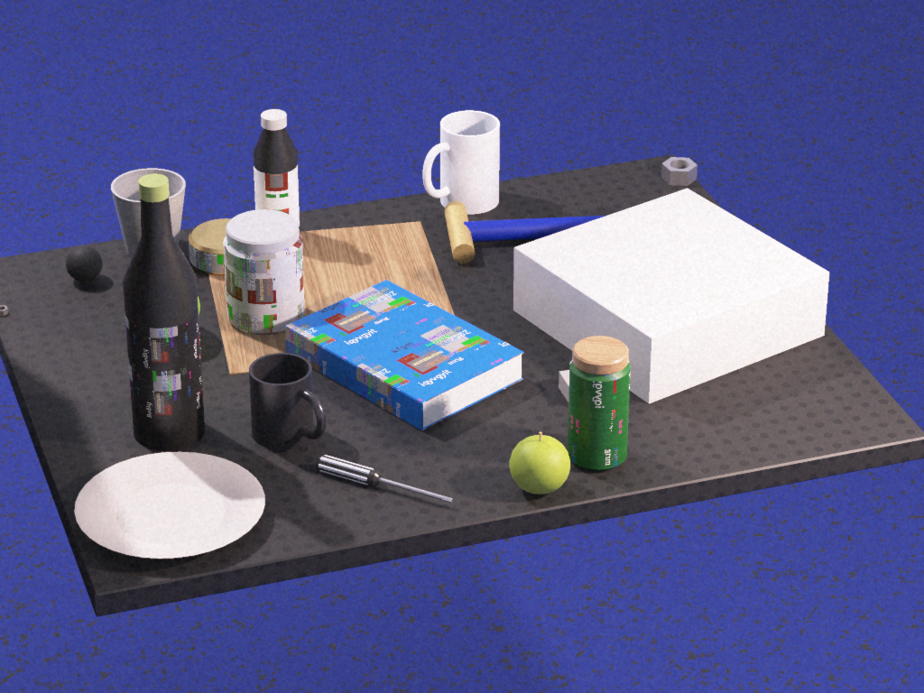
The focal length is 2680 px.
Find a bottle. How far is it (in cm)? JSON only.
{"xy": [162, 330], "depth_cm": 275.5}
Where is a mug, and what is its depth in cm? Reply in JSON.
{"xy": [283, 401], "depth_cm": 280.2}
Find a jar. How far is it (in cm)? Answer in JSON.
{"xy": [263, 272], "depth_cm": 298.6}
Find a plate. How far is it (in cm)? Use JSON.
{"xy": [170, 504], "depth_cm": 273.5}
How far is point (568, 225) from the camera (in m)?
3.222
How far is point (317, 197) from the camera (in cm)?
485.6
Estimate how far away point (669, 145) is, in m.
5.039
